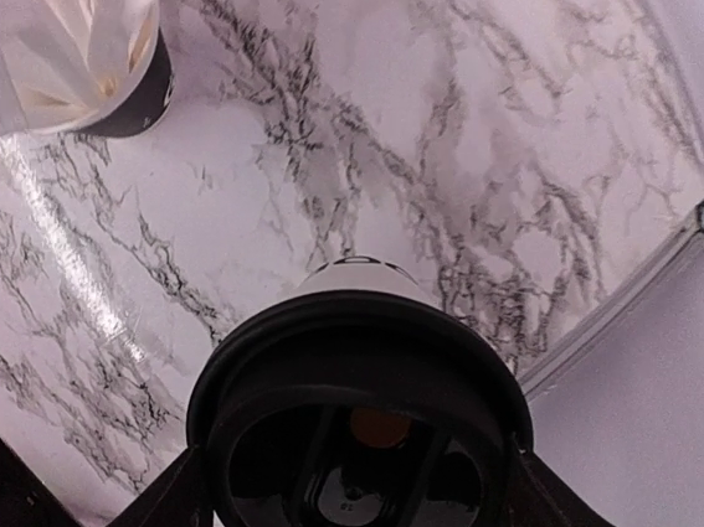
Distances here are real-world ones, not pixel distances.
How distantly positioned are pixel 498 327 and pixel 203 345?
0.708 ft

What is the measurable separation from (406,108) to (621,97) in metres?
0.213

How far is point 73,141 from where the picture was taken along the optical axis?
0.232 metres

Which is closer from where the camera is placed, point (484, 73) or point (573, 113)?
point (484, 73)

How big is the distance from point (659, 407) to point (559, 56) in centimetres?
30.3

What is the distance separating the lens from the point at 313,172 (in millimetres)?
269

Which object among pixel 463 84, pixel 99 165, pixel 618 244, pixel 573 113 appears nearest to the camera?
pixel 99 165

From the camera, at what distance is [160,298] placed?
0.852ft

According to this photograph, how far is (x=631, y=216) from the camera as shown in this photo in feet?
1.086

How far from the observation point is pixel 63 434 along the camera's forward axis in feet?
0.838

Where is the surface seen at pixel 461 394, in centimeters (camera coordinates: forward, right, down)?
(8.3, 2.2, 2.7)

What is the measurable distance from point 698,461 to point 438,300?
0.242m

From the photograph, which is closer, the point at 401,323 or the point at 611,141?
the point at 401,323

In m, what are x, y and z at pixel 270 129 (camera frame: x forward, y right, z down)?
(0.259, -0.052, -0.085)

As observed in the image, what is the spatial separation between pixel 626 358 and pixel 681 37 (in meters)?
0.341

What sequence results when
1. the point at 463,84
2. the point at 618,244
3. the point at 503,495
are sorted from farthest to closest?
the point at 618,244
the point at 463,84
the point at 503,495

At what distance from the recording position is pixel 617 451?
0.272 m

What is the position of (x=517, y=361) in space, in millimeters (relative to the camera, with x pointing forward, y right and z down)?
(324, 133, 79)

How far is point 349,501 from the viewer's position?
0.295ft

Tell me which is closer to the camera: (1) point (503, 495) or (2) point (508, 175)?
(1) point (503, 495)

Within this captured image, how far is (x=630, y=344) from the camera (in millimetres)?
351

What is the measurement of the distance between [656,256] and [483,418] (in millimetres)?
384

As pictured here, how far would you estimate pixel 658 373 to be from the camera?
0.309 meters
